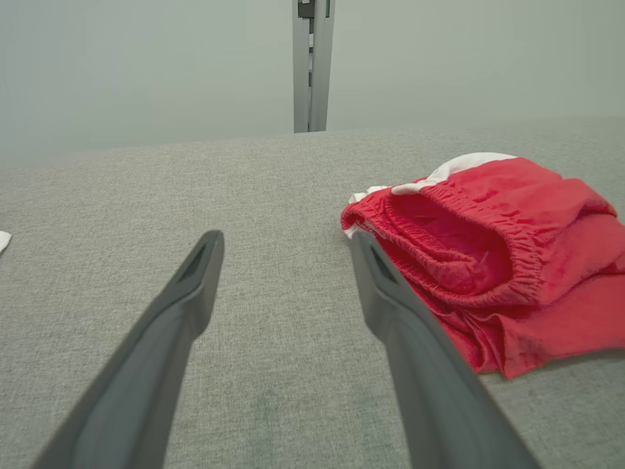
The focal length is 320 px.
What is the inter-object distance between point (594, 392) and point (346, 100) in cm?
63.5

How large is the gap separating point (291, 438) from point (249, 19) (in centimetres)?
62.6

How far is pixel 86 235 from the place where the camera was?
0.752 feet

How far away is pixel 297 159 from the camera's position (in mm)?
333

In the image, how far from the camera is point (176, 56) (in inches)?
21.38

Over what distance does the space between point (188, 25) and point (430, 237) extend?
0.57 m

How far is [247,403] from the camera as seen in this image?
153mm

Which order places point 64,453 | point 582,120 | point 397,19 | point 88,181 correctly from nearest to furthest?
point 64,453 → point 88,181 → point 582,120 → point 397,19

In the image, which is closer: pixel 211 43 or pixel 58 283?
pixel 58 283

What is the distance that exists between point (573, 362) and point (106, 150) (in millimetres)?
466

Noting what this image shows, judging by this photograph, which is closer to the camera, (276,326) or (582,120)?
(276,326)

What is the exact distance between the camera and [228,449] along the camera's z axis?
139mm

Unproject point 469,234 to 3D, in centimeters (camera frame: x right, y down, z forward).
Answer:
(8.8, 0.0, 18.9)

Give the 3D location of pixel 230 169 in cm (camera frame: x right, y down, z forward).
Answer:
(-8.3, -6.6, 31.4)

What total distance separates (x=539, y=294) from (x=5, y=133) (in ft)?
2.74

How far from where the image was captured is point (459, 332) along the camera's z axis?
183 mm

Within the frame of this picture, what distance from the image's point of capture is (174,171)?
1.010ft

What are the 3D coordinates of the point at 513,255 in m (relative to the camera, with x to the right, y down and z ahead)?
(0.094, 0.010, 0.159)

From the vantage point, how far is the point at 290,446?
0.14 m

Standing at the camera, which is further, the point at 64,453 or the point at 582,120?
the point at 582,120

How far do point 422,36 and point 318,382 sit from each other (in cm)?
69.8

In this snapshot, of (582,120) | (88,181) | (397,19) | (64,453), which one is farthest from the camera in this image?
(397,19)

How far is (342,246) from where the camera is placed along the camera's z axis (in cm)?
23.2
